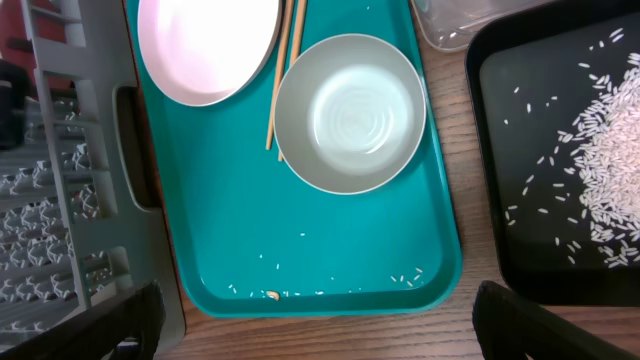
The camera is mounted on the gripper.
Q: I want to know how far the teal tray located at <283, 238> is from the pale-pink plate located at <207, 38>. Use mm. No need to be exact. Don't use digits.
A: Two hundred twenty-eight millimetres
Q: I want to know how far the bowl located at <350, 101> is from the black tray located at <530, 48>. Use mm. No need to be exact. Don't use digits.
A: One hundred thirty-seven millimetres
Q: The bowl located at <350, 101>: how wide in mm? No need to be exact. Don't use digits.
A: One hundred eighteen millimetres
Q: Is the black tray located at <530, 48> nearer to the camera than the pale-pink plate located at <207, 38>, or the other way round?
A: The black tray
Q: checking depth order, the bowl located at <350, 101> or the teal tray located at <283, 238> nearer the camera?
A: The bowl
